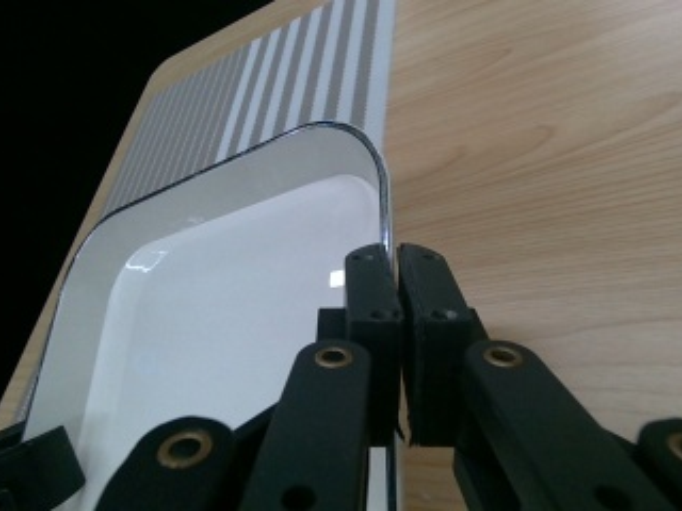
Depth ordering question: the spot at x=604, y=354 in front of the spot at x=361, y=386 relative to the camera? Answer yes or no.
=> No
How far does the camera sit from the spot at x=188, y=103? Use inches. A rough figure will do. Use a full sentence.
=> The z-distance from the camera to the spot at x=188, y=103 is 17 inches.
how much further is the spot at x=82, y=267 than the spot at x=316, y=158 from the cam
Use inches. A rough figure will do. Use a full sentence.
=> In this image, the spot at x=82, y=267 is behind the spot at x=316, y=158 by roughly 1 inch.
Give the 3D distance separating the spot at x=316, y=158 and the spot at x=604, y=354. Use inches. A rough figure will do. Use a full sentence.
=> In the real scene, the spot at x=316, y=158 and the spot at x=604, y=354 are separated by 5 inches, point to point.
